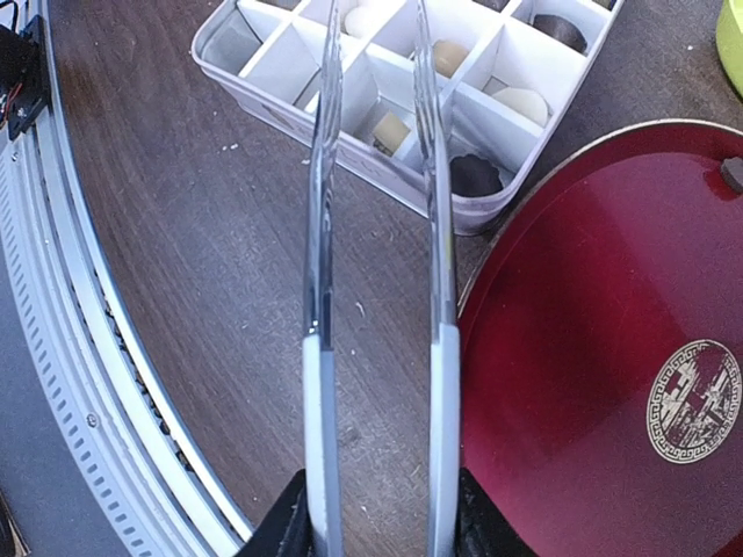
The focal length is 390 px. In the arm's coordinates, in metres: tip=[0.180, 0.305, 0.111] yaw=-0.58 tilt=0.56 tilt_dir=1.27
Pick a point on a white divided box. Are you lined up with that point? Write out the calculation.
White divided box: at (253, 37)
Where the gripper would land: (417, 408)
Gap right in the picture ≈ -0.085 m
Gap up in the picture ≈ 0.210 m
Picture right, in the arm's axes = (cos(yaw), sin(yaw)) = (cos(-0.58), sin(-0.58)) = (0.836, -0.548)
Picture up, in the arm's axes = (-sin(yaw), cos(yaw)) = (0.548, 0.836)
Move = gap right × picture right + gap up × picture up = -0.085 × (0.836, -0.548) + 0.210 × (0.548, 0.836) = (0.044, 0.222) m
Target = tip + move = (0.180, 0.305) + (0.044, 0.222) = (0.224, 0.527) m
Length of the move = √(0.044² + 0.222²) = 0.226 m
Lined up (within 0.02 m)? 0.226 ≥ 0.02, so no
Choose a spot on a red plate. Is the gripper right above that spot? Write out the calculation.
Red plate: at (601, 324)
Where the gripper would land: (417, 408)
Gap right in the picture ≈ 0.095 m
Gap up in the picture ≈ 0.039 m
Picture right, in the arm's axes = (cos(yaw), sin(yaw)) = (cos(-0.58), sin(-0.58)) = (0.836, -0.548)
Picture up, in the arm's axes = (-sin(yaw), cos(yaw)) = (0.548, 0.836)
Move = gap right × picture right + gap up × picture up = 0.095 × (0.836, -0.548) + 0.039 × (0.548, 0.836) = (0.101, -0.019) m
Target = tip + move = (0.180, 0.305) + (0.101, -0.019) = (0.281, 0.286) m
Length of the move = √(0.101² + (-0.019)²) = 0.103 m
Lined up (within 0.02 m)? 0.103 ≥ 0.02, so no
